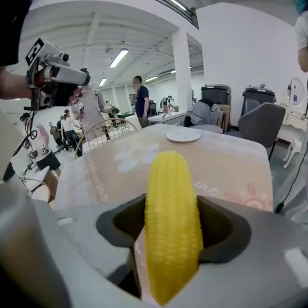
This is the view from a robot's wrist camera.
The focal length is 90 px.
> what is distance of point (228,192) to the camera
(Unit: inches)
~5.2 inches.
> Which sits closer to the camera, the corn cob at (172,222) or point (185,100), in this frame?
The corn cob at (172,222).
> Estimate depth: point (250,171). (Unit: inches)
~5.7 inches.
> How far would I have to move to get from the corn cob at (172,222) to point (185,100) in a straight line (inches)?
~81.7 inches.
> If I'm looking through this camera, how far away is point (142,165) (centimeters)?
~26.6 centimeters.
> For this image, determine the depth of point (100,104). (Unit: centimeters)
~122.5 centimeters.
